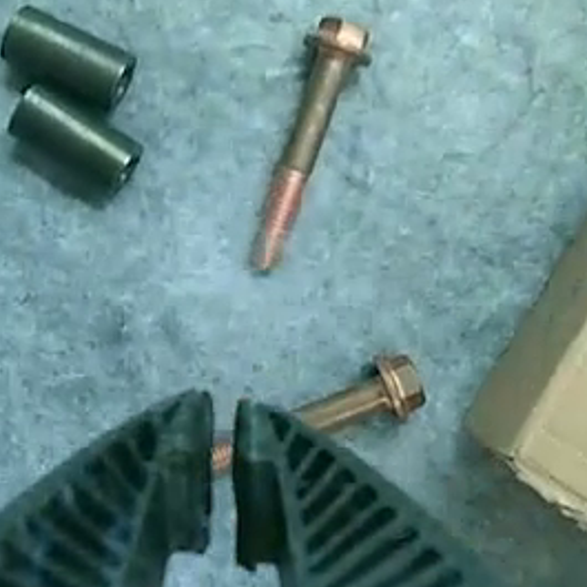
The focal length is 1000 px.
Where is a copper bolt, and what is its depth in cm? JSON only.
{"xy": [342, 45], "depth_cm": 28.3}
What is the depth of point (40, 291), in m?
0.29
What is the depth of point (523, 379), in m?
0.26
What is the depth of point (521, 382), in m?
0.26
